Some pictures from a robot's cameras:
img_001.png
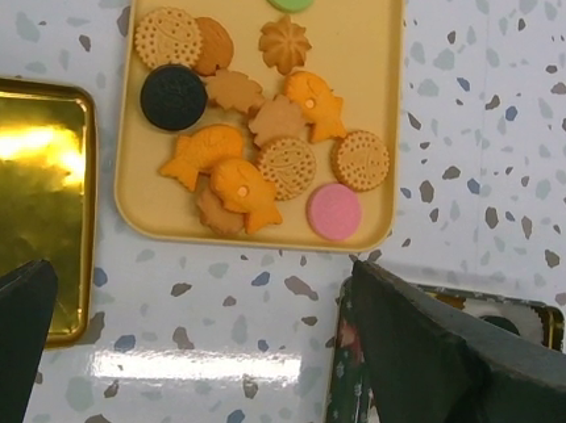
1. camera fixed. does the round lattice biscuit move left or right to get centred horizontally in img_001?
Right
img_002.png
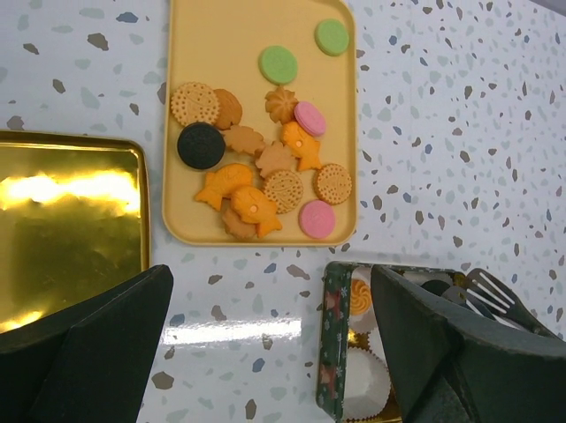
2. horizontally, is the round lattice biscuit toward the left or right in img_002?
Left
